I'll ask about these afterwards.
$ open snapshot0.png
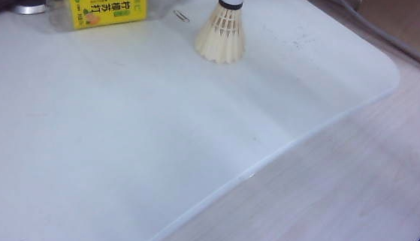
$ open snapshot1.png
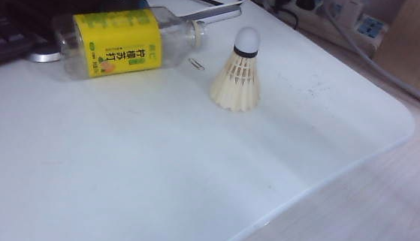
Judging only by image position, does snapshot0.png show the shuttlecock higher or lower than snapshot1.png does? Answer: higher
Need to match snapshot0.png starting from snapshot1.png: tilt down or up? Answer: down
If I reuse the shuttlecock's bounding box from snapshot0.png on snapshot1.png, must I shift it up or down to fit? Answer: down
